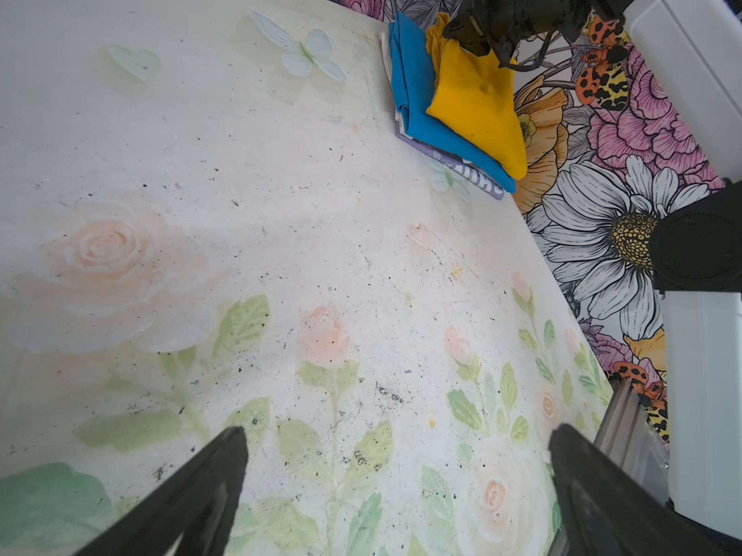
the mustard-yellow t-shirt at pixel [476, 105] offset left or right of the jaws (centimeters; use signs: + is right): +10.8
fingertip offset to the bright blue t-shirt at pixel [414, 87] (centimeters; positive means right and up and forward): (+2.5, +10.3, +42.2)
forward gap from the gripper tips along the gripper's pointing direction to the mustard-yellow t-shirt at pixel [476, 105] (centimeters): 40.2
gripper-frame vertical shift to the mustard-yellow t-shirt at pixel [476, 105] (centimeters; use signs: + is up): +8.2
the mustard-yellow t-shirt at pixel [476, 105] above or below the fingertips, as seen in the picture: above
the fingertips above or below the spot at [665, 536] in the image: above
